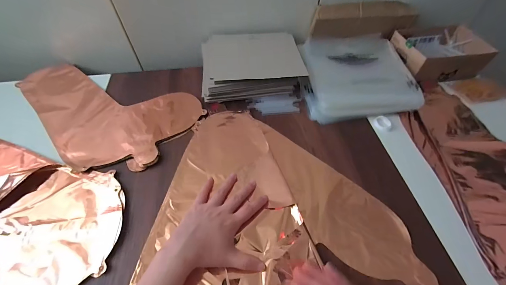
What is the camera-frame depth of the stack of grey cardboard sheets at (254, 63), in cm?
52.9
